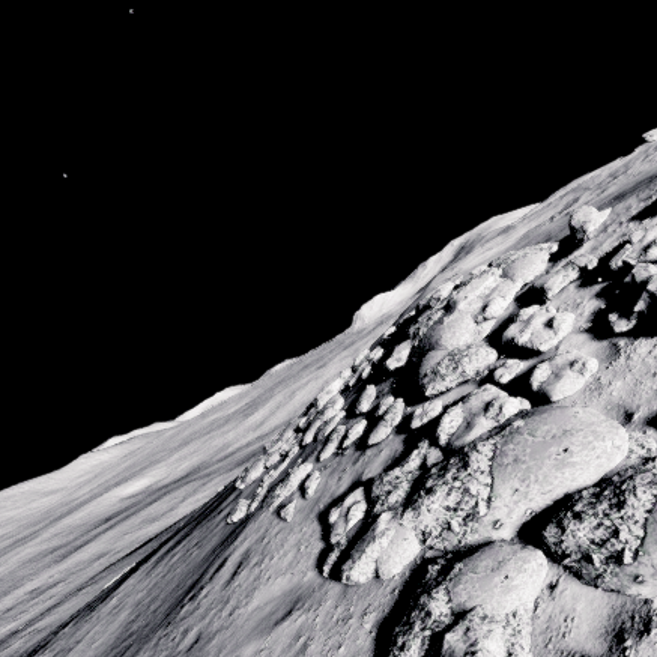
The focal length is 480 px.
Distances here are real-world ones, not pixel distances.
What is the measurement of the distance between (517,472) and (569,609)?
5.15ft

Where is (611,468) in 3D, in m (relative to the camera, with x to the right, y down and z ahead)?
(2.87, 1.42, 4.46)

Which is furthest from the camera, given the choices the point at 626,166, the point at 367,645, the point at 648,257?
the point at 626,166

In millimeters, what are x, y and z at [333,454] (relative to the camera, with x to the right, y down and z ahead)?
(146, 2948, 10863)

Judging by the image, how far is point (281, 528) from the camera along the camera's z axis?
9751 mm

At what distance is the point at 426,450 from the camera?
7239 mm

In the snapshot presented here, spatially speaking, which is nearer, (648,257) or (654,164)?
(648,257)

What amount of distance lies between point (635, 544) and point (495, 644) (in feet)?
4.90

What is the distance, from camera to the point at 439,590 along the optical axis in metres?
4.73

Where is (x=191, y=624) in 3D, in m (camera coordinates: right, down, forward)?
(-2.68, 5.91, 9.34)

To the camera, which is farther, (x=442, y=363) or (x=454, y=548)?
(x=442, y=363)

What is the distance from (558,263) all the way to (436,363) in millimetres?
3352

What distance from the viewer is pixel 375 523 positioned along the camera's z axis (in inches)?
254

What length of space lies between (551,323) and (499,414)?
199cm

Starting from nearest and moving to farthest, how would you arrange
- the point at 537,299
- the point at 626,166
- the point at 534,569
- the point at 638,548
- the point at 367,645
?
1. the point at 638,548
2. the point at 534,569
3. the point at 367,645
4. the point at 537,299
5. the point at 626,166

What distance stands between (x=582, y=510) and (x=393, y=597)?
8.46 feet

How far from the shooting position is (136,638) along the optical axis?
38.2 feet

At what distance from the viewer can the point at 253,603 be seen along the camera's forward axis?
813cm

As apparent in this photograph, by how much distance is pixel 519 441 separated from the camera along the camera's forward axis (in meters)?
5.44

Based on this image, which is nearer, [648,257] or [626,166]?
[648,257]

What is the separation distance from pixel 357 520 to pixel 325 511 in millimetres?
1719

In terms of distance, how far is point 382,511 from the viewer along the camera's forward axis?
6.66 metres

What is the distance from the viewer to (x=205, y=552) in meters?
13.5
